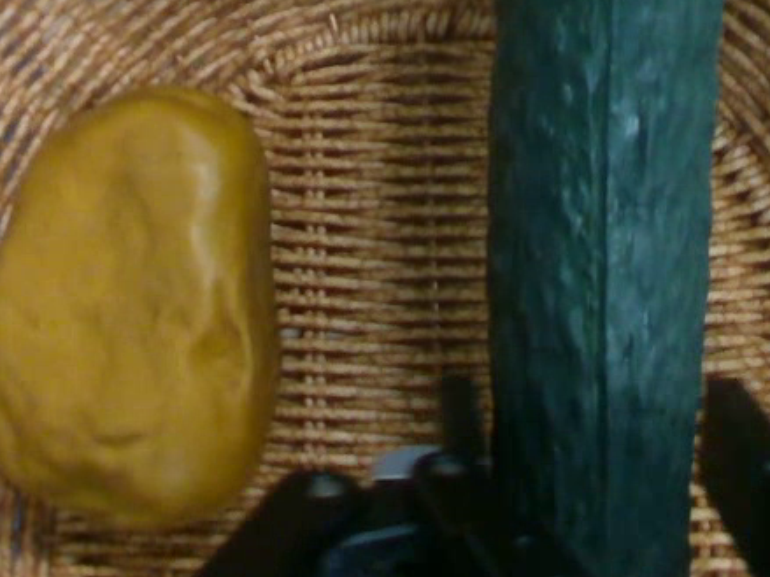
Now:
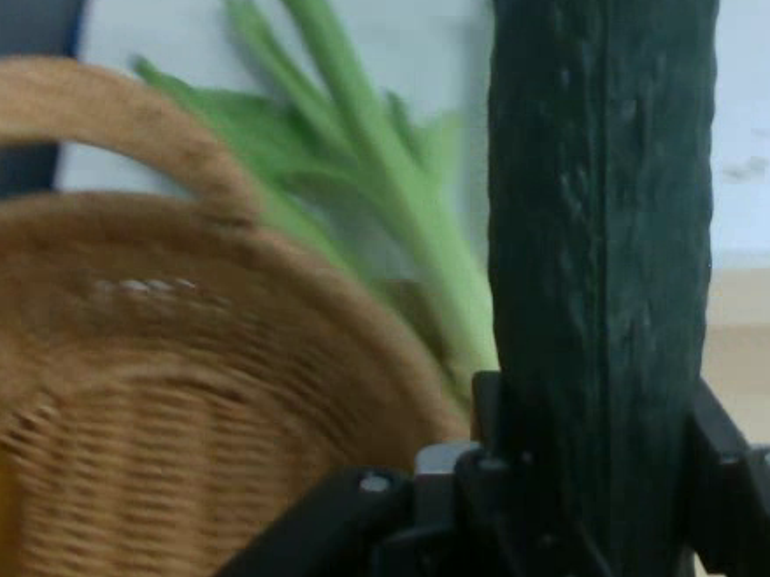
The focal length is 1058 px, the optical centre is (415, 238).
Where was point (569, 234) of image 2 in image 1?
moved
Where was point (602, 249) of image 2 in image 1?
moved
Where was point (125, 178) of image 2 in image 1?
out of view
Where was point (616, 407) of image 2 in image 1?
moved
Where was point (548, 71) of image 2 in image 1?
moved
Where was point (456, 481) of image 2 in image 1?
on the gripper
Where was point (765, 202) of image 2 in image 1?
out of view
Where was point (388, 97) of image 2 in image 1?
out of view
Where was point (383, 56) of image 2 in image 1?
out of view
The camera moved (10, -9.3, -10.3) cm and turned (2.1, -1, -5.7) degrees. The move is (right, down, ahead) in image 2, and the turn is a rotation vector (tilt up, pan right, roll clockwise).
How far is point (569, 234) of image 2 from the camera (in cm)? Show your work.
Same point in image 1: it moved, so can't triangulate
Depth by eye ≈ 14.1 cm
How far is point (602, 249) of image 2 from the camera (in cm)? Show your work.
Same point in image 1: it moved, so can't triangulate
Depth by eye ≈ 14.0 cm
